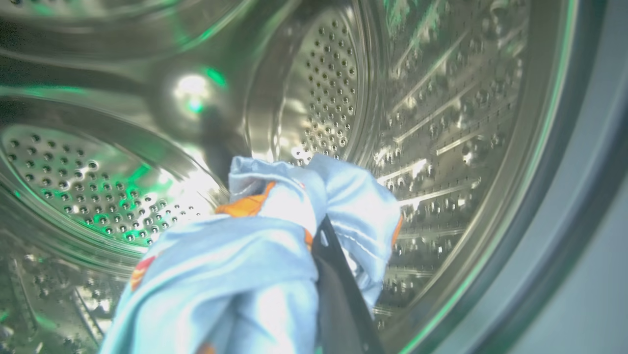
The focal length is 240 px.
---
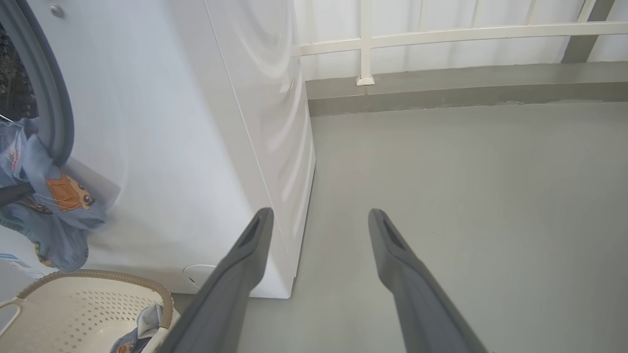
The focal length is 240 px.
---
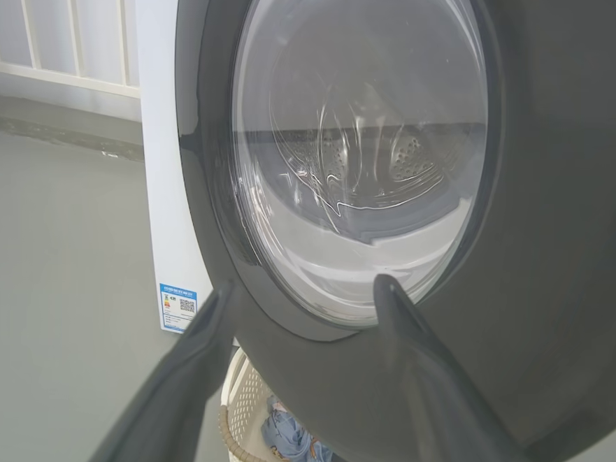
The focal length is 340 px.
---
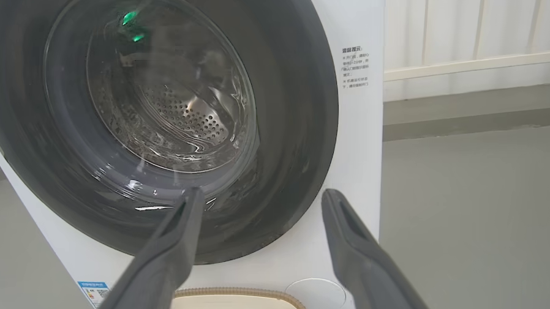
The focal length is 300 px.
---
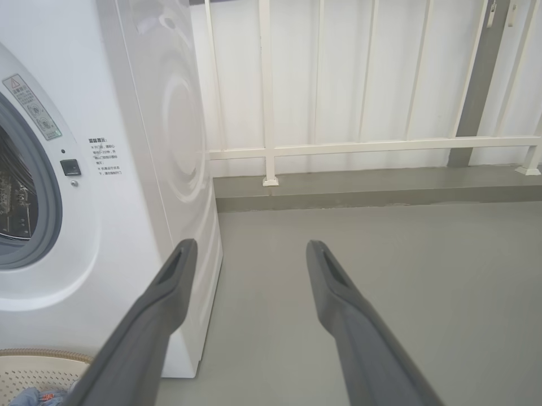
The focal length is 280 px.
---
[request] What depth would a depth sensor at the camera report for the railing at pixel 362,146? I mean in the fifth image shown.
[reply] Looks like 1258 millimeters.
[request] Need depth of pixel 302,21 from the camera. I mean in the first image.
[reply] Its depth is about 265 millimeters.
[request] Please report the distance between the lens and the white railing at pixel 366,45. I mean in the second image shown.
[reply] Depth: 915 millimeters.
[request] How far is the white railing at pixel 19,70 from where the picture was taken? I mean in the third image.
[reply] 1366 millimeters from the camera.
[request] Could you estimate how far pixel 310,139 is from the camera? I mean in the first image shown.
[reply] Roughly 340 millimeters from the viewpoint.
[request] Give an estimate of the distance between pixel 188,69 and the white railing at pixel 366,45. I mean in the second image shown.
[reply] It comes to 938 millimeters.
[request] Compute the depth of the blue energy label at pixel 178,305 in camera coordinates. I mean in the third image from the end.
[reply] The camera is 609 millimeters from the blue energy label at pixel 178,305.
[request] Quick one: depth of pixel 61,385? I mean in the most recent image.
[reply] About 458 millimeters from the camera.
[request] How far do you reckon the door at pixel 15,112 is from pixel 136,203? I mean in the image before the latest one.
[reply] Just about 206 millimeters.
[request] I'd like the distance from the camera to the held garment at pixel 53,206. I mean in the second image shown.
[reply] Approximately 254 millimeters.
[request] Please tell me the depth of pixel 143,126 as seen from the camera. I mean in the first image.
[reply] It's about 265 millimeters away.
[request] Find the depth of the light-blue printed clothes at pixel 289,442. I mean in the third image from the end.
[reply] That's 463 millimeters.
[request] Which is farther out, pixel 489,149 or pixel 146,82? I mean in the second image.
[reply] Farther: pixel 489,149
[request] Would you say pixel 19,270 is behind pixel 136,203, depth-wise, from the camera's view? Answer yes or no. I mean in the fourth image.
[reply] yes
